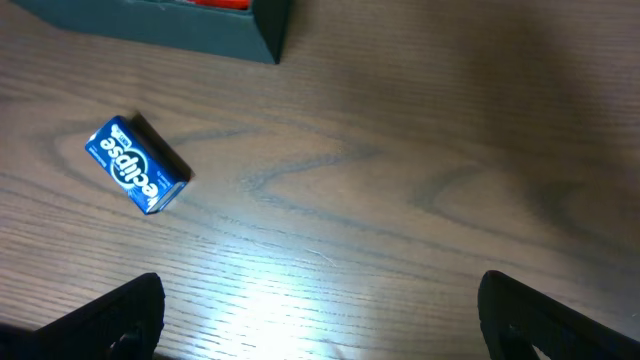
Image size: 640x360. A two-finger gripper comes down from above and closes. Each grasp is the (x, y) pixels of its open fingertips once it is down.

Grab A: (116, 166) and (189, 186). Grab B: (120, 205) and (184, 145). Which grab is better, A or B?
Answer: B

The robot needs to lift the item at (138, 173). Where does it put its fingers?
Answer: [[119, 189], [168, 141]]

